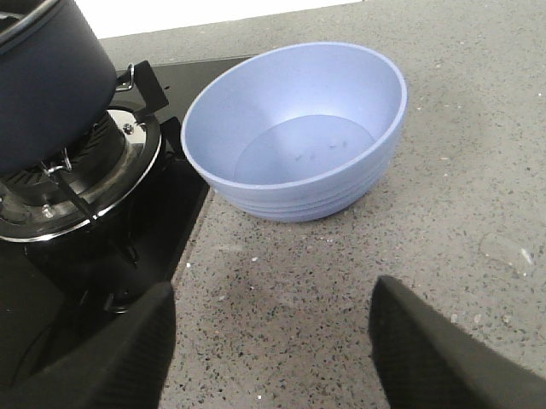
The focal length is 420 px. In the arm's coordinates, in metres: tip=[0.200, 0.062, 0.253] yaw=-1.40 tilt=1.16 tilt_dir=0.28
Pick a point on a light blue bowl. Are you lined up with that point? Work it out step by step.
Light blue bowl: pixel (293, 132)
Going straight down, the gripper lands: below the image
Error right in the image ~ -0.009 m
Error up in the image ~ 0.222 m
Image right, in the arm's axes = (cos(yaw), sin(yaw)) = (cos(-1.40), sin(-1.40)) = (0.170, -0.985)
Image up, in the arm's axes = (-sin(yaw), cos(yaw)) = (0.985, 0.170)
Move = error right * image right + error up * image up = -0.009 * (0.170, -0.985) + 0.222 * (0.985, 0.170) = (0.217, 0.047) m
Goal = tip + move = (0.200, 0.062) + (0.217, 0.047) = (0.417, 0.109) m
Distance to move = sqrt(0.217**2 + 0.047**2) = 0.222 m
Lined up (within 0.02 m)? 0.222 >= 0.02, so no
